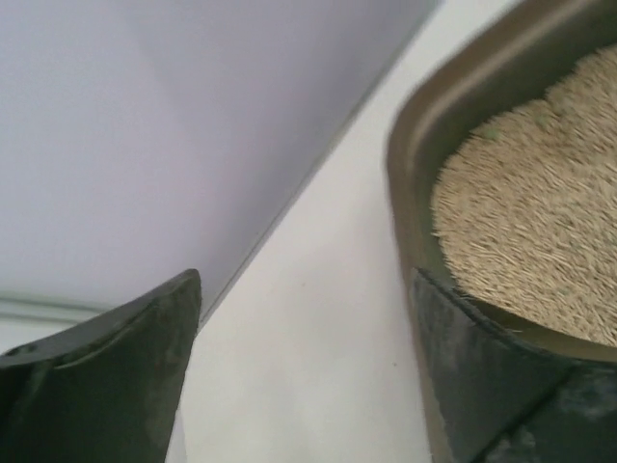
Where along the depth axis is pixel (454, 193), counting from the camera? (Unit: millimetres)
Depth: 232 mm.

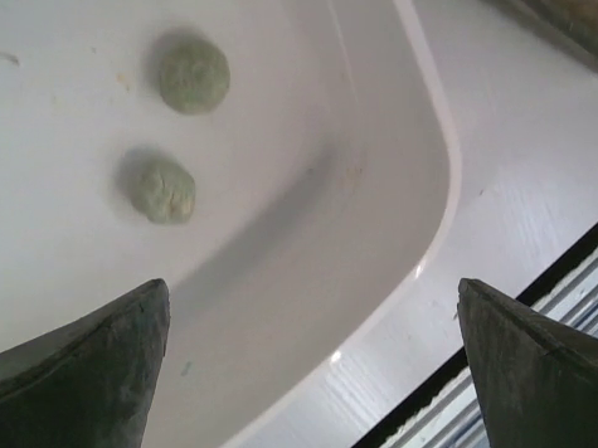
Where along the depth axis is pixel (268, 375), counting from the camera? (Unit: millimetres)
Depth: 246 mm.

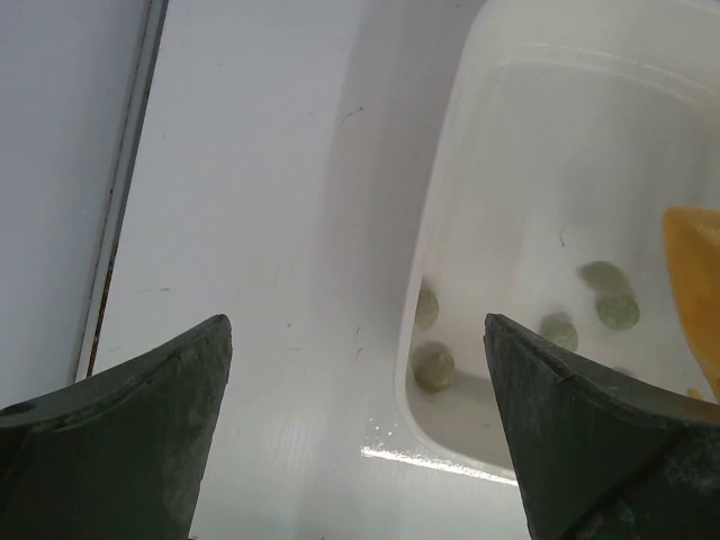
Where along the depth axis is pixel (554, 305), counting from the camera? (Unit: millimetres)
Depth: 390 mm.

